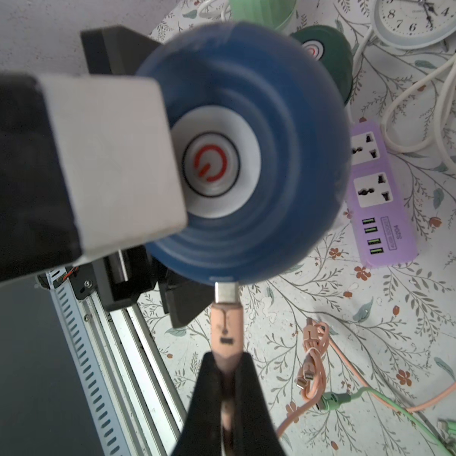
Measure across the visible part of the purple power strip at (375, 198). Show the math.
Physical size ≈ 15.7 cm
Edge pixels: (358, 124), (391, 264)
Size in pixels = √((391 - 358)² + (264 - 124)²) = 144 px
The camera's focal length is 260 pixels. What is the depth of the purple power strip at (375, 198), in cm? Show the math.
Distance from the camera = focal length × physical size / size in pixels = 260 × 15.7 / 144 = 28.3 cm
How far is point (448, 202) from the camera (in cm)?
28.6
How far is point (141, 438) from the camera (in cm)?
34.1
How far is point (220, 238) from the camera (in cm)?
7.6
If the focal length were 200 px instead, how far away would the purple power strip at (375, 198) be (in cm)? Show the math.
Distance from the camera = focal length × physical size / size in pixels = 200 × 15.7 / 144 = 21.8 cm
